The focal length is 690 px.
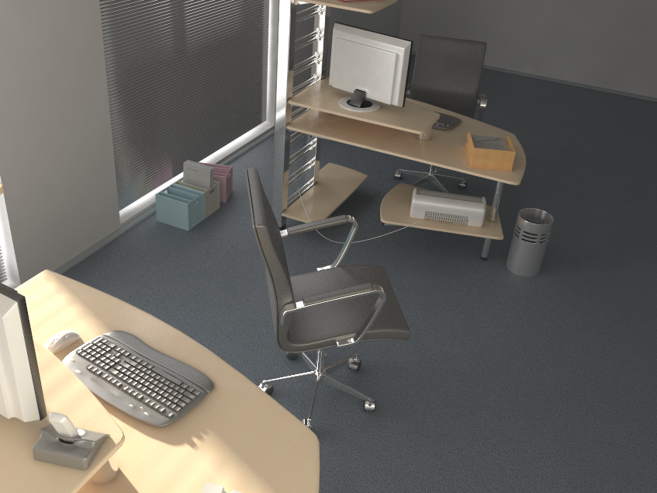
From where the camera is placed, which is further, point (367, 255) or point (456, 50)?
point (456, 50)

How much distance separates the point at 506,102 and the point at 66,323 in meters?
5.61

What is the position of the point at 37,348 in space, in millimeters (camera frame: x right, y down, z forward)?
(-860, 300, 2038)

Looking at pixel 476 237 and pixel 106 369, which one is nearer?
pixel 106 369

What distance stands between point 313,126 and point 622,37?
4713mm

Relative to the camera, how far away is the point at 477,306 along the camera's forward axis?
3.92 meters

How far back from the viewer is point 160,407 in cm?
205

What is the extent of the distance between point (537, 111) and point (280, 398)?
15.6 ft

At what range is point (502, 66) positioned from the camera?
7904 millimetres

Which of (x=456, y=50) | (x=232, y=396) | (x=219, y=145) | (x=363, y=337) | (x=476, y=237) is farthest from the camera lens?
(x=219, y=145)

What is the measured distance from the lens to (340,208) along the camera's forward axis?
4.79m

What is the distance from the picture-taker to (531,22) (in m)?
7.56

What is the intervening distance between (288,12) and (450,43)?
1.58m

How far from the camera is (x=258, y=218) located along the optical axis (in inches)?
97.4

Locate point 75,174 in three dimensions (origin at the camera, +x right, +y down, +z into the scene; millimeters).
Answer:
(-1401, -400, 3800)

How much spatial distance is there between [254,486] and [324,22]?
3.08 metres

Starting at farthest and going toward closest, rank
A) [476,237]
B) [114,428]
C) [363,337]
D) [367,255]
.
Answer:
[476,237] → [367,255] → [363,337] → [114,428]

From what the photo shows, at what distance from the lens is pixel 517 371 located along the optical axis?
3.46m

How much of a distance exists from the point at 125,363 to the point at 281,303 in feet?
2.14

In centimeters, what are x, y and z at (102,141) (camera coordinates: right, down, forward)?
(-129, -60, 393)

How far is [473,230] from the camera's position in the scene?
409 cm

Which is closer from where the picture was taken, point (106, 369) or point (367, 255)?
point (106, 369)

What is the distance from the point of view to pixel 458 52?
4876mm
